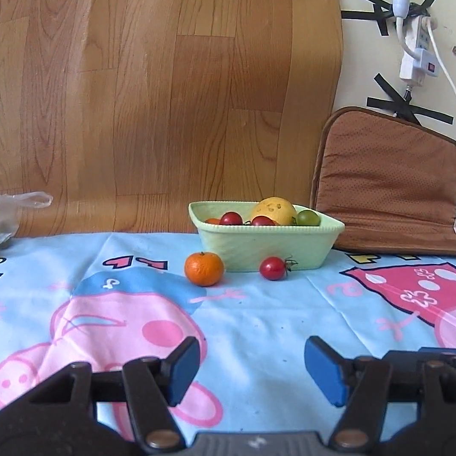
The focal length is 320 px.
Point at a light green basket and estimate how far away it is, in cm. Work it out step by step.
Position in the image: (243, 248)
Edge pixels: (200, 236), (337, 236)
Apparent span = 337 - 200 = 137 px
Actual span: about 15.2 cm
Distance = focal length * actual span / apparent span = 320 * 15.2 / 137 = 35.5 cm
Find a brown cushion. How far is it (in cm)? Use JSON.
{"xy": [390, 177], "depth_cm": 54.6}
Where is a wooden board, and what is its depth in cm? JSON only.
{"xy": [131, 98], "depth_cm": 40.7}
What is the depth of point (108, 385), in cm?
8.6
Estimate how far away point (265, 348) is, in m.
0.221
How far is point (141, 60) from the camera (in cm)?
38.2
